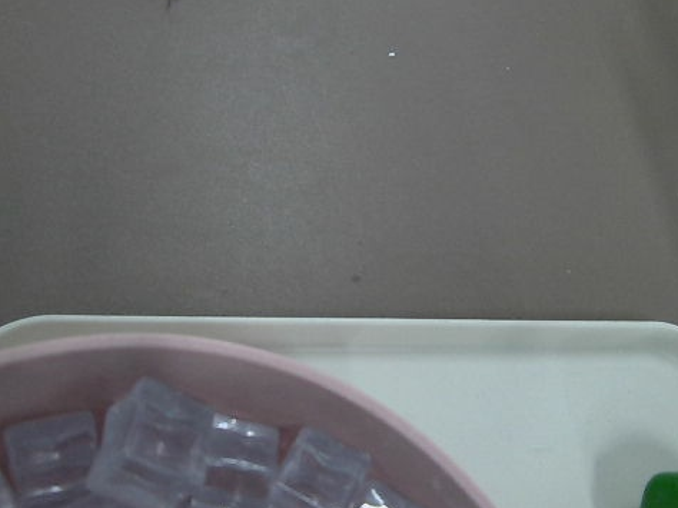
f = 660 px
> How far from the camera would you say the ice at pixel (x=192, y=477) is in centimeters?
Depth: 16.0 cm.
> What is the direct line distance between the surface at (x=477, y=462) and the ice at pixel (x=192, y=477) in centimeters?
13.3 cm
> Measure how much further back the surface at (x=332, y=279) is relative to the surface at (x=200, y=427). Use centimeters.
Just about 11.2 cm.
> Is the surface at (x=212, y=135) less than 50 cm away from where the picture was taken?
Yes
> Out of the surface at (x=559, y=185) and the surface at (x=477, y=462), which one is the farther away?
The surface at (x=559, y=185), by depth.
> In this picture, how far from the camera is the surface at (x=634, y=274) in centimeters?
Maybe 31.0 cm.
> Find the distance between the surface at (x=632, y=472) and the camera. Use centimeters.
Close to 26.8 cm.
